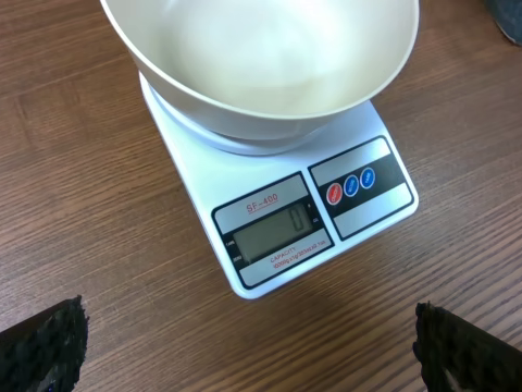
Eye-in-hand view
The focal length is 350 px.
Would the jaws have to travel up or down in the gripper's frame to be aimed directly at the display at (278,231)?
down
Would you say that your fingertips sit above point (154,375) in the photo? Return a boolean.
true
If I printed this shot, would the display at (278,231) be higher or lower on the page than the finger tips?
higher
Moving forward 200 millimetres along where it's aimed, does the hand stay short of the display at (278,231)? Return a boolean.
false
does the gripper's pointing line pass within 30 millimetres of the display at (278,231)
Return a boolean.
false
